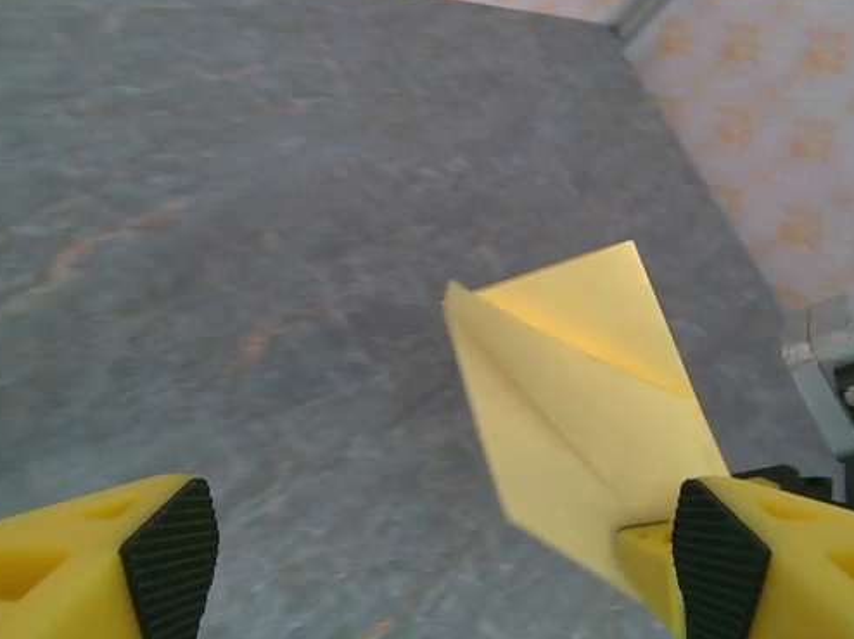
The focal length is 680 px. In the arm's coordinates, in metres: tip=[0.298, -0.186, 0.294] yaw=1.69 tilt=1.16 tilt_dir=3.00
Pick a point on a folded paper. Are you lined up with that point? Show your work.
Folded paper: at (583, 392)
Going straight down, the gripper lands: below the picture
Gap right in the picture ≈ 0.115 m
Gap up in the picture ≈ 0.083 m
Picture right, in the arm's axes = (cos(yaw), sin(yaw)) = (cos(1.69), sin(1.69)) = (-0.119, 0.993)
Picture up, in the arm's axes = (-sin(yaw), cos(yaw)) = (-0.993, -0.119)
Move = gap right * picture right + gap up * picture up = 0.115 * (-0.119, 0.993) + 0.083 * (-0.993, -0.119) = (-0.096, 0.104) m
Target = tip + move = (0.298, -0.186) + (-0.096, 0.104) = (0.202, -0.082) m
Length of the move = sqrt((-0.096)^2 + 0.104^2) = 0.142 m
Lined up (within 0.02 m)? 0.142 >= 0.02, so no
